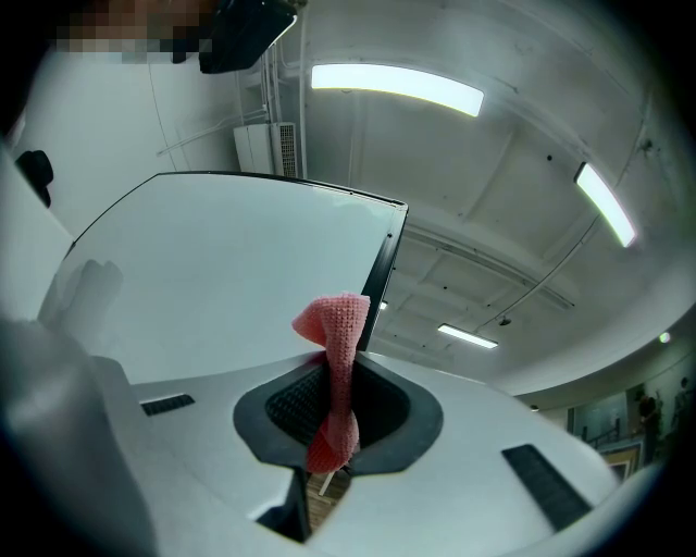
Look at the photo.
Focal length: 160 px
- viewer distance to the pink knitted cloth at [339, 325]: 85mm.
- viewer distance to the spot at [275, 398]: 62mm.
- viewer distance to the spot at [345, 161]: 1755mm.
